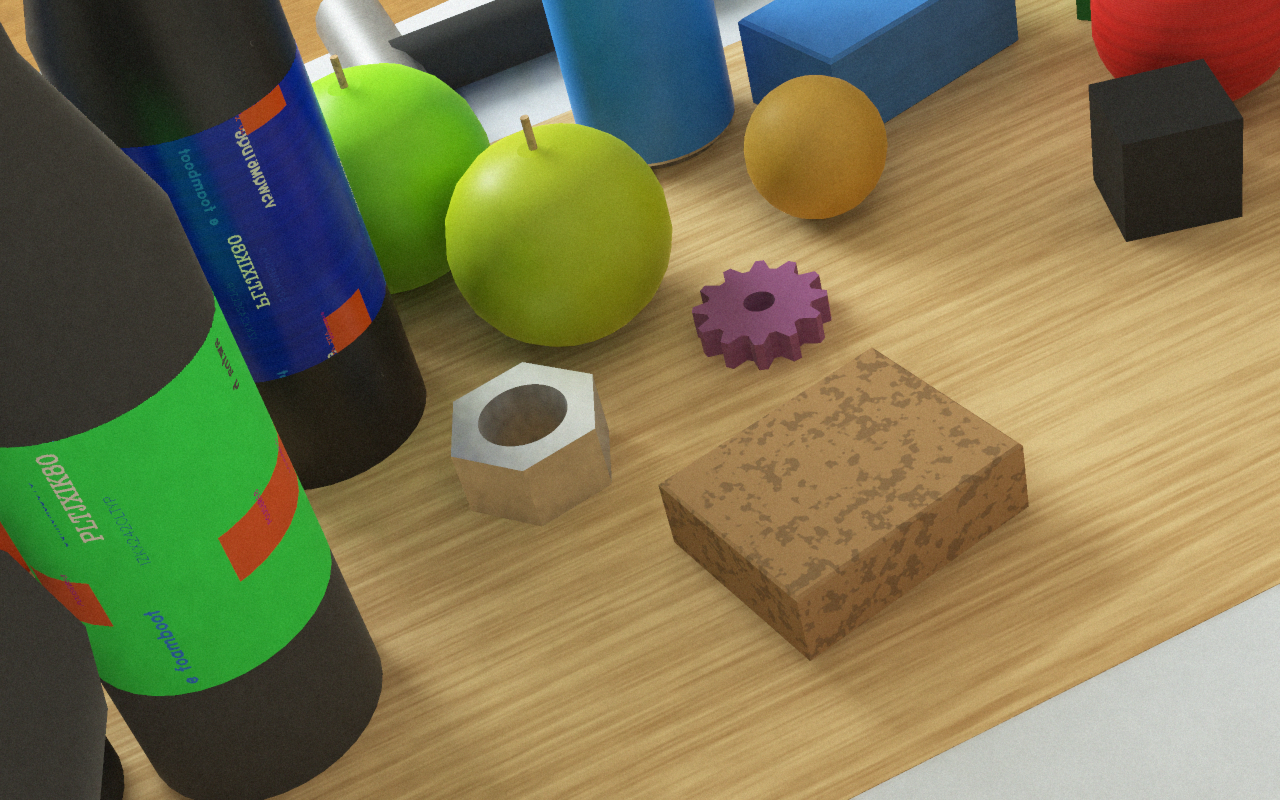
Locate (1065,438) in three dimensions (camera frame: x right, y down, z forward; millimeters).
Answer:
(107, 10, 448)

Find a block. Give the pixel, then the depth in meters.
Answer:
(875,44), 0.553 meters

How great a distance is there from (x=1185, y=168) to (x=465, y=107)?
0.210 m

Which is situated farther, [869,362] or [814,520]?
[869,362]

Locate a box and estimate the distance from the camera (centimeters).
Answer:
(845, 499), 41.7 centimeters

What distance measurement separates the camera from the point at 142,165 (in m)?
0.426

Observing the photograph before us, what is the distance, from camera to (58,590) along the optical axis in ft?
1.226

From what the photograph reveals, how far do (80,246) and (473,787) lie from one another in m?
0.154

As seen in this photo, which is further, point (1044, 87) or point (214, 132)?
point (1044, 87)

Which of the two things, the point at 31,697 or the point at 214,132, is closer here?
the point at 31,697

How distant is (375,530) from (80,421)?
14.5 centimetres

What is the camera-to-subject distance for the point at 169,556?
365 mm

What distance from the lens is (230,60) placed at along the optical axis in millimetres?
418

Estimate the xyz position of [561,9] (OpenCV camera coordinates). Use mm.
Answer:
(-24, -120, 547)

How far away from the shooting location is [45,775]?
0.227m

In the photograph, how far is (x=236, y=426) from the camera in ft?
1.205

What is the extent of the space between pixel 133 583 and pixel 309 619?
0.046m

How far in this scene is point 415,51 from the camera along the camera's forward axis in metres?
0.628

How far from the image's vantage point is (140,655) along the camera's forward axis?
0.381 metres
